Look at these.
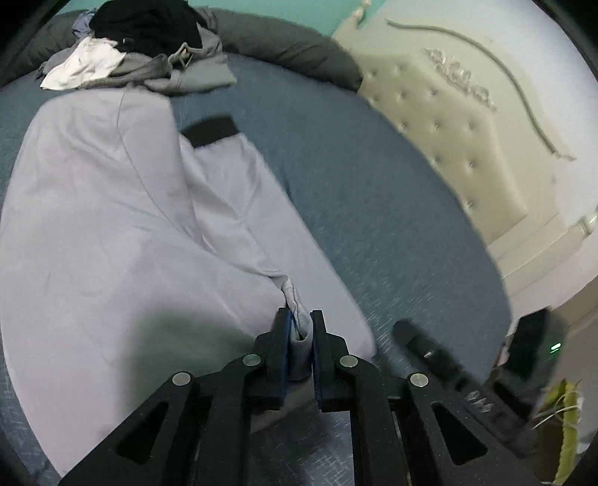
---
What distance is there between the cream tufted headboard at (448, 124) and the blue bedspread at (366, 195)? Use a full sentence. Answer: The distance of the cream tufted headboard at (448, 124) from the blue bedspread at (366, 195) is about 22.3 inches.
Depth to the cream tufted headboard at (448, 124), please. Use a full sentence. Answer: The camera depth at the cream tufted headboard at (448, 124) is 23.1 inches.
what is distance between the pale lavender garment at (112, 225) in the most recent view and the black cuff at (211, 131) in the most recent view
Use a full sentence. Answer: The segment joining the pale lavender garment at (112, 225) in the most recent view and the black cuff at (211, 131) in the most recent view has a length of 7.2 inches.
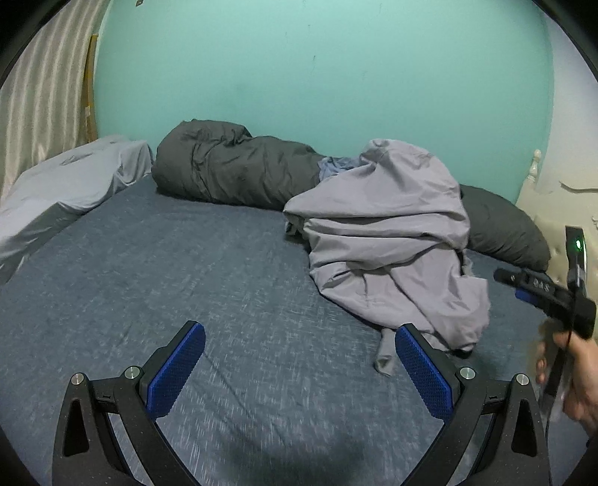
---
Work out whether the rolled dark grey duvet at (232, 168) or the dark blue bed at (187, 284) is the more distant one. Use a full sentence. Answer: Of the rolled dark grey duvet at (232, 168) and the dark blue bed at (187, 284), the one sitting further away is the rolled dark grey duvet.
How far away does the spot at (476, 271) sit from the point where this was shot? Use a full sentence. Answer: The z-distance from the camera to the spot at (476, 271) is 23.6 inches.
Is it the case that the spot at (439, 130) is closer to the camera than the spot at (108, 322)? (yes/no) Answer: No
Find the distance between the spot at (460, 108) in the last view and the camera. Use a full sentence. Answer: The z-distance from the camera to the spot at (460, 108) in the last view is 28.3 inches.
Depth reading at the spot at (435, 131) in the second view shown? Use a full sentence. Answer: The spot at (435, 131) in the second view shown has a depth from the camera of 32.3 inches.
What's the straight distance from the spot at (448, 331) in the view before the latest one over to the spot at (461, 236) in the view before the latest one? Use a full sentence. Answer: The spot at (448, 331) in the view before the latest one and the spot at (461, 236) in the view before the latest one are 13.3 inches apart.
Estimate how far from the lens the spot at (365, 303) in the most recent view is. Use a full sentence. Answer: Along the camera's viewing axis, the spot at (365, 303) in the most recent view is 15.8 inches out.
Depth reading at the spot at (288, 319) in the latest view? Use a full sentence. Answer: The depth of the spot at (288, 319) in the latest view is 15.7 inches.
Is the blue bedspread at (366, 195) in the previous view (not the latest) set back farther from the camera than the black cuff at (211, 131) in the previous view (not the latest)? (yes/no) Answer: Yes
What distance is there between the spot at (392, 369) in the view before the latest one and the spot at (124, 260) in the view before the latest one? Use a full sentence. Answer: The actual distance between the spot at (392, 369) in the view before the latest one and the spot at (124, 260) in the view before the latest one is close to 10.1 inches.
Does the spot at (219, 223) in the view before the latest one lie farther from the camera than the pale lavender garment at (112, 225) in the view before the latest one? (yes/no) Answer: Yes
